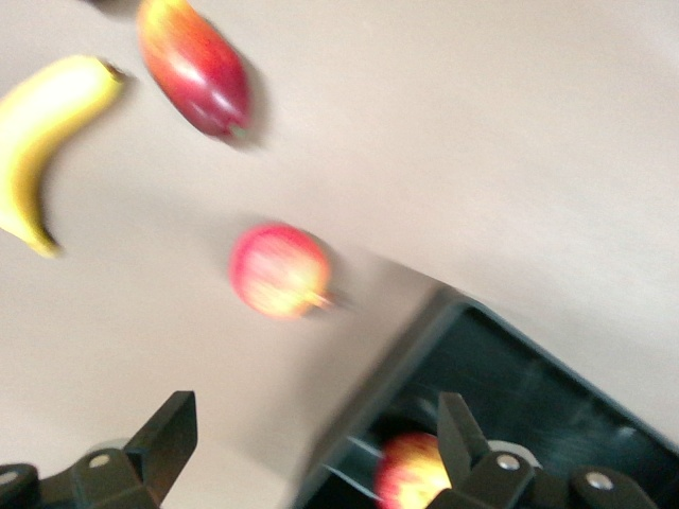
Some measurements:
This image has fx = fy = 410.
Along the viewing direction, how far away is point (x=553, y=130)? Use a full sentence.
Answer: The range from the camera to point (x=553, y=130) is 35.0 cm.
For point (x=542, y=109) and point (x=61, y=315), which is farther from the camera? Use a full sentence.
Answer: Of the two, point (x=542, y=109) and point (x=61, y=315), the farther is point (x=61, y=315).
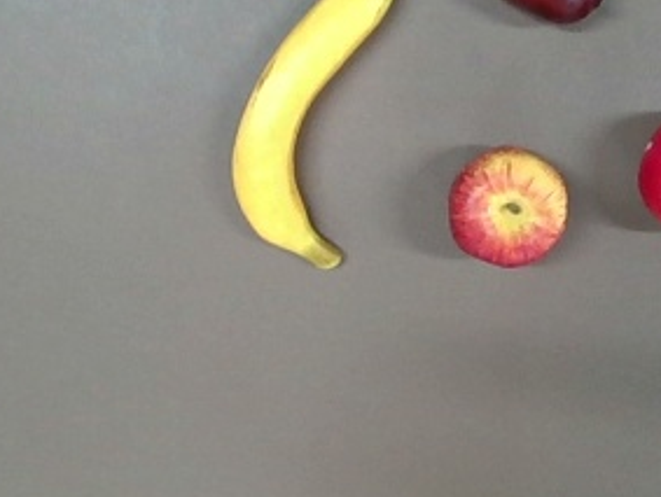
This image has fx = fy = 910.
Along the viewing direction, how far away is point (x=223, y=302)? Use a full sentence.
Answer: The range from the camera to point (x=223, y=302) is 62.1 cm.
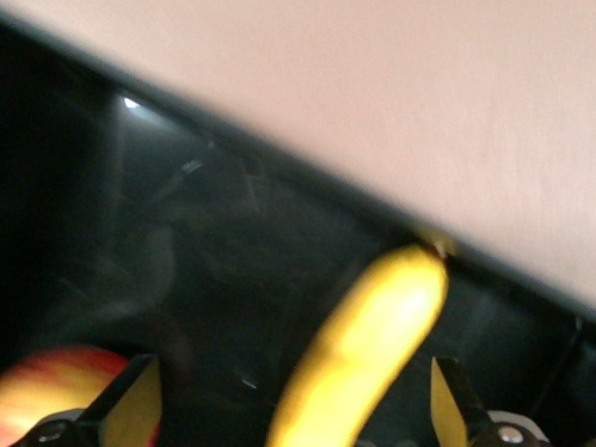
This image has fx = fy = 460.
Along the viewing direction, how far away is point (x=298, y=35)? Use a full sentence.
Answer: The range from the camera to point (x=298, y=35) is 23.2 cm.
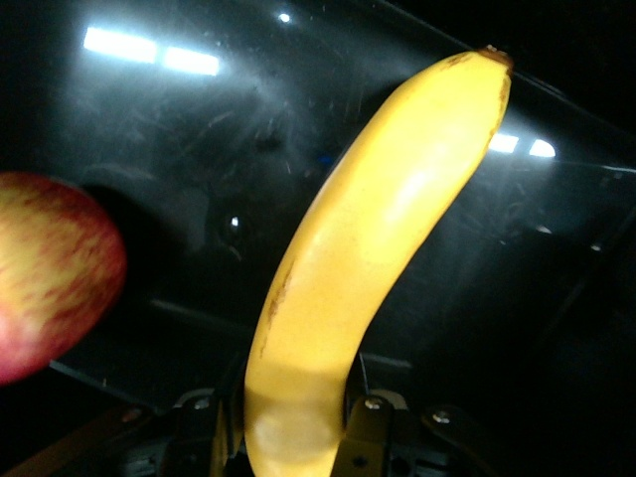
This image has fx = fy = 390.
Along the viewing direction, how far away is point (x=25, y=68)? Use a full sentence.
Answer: The range from the camera to point (x=25, y=68) is 16.0 cm.
